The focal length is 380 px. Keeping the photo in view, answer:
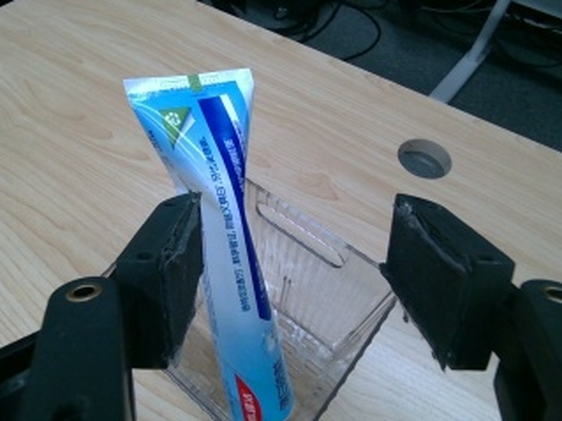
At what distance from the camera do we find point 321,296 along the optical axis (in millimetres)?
219

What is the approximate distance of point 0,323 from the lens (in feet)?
0.843

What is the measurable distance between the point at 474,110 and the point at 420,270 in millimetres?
1467

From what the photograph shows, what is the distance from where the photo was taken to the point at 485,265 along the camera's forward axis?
73 millimetres

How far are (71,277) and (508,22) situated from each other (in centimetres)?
198.6

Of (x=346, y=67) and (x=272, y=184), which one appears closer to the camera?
(x=272, y=184)

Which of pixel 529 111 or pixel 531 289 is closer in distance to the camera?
pixel 531 289

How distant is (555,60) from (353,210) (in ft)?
5.545

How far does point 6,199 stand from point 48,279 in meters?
0.094

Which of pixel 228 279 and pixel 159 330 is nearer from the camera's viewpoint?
pixel 159 330

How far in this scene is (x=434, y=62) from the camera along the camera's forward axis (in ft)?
4.862

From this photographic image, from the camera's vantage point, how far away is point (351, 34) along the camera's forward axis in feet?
5.130

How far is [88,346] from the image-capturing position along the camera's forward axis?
5.5 centimetres

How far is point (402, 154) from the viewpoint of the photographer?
365 millimetres

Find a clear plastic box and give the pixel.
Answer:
(316, 289)

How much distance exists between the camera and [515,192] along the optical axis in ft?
1.129

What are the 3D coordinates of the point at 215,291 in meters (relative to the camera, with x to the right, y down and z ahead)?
(-0.030, 0.037, 0.173)

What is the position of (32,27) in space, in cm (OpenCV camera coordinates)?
(-30.6, -22.6, 45.5)
